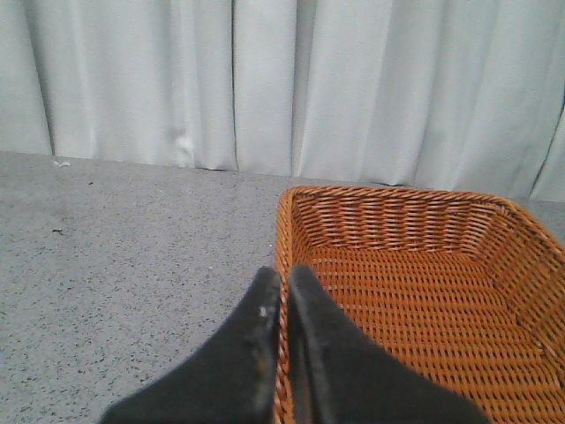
The camera is separated from point (322,204) by 45.0 centimeters.
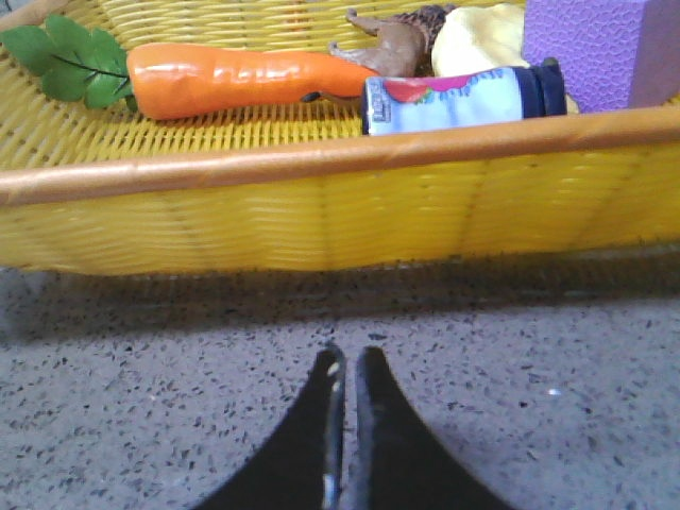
The camera is separated from point (242,228) by 15.5 centimeters.
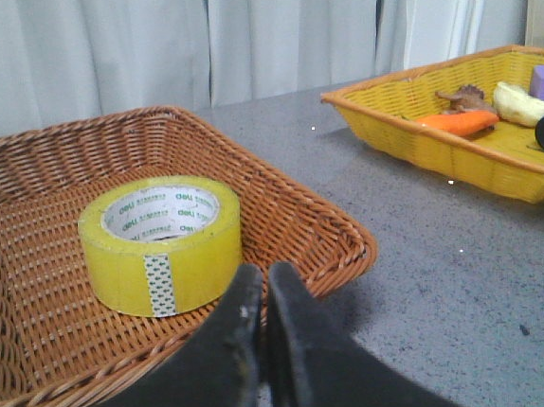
The camera is separated from point (52,358) by 28.1 centimeters.
